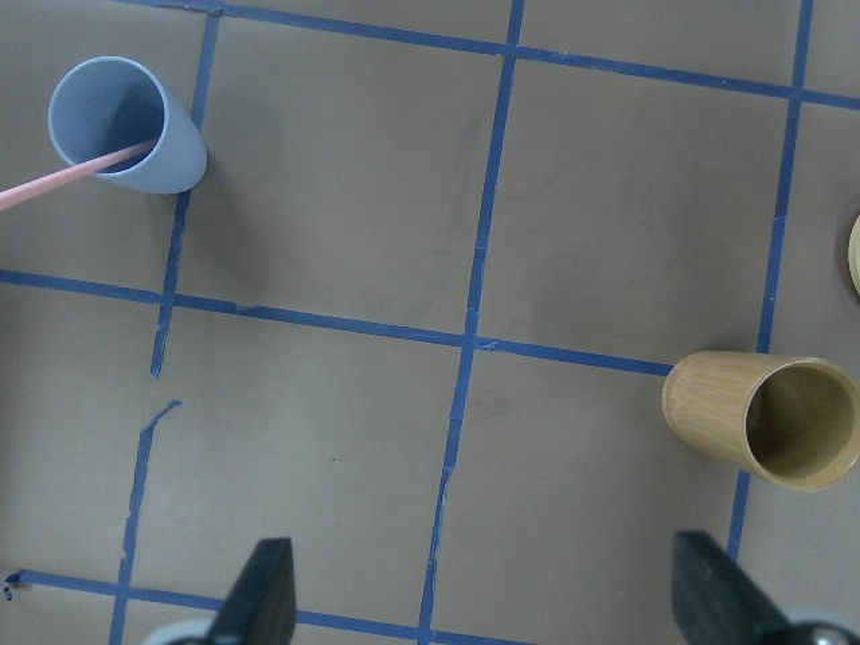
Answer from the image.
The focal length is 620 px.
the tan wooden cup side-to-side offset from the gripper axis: right 246 mm
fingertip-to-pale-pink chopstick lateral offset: left 235 mm
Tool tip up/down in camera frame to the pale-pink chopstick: up
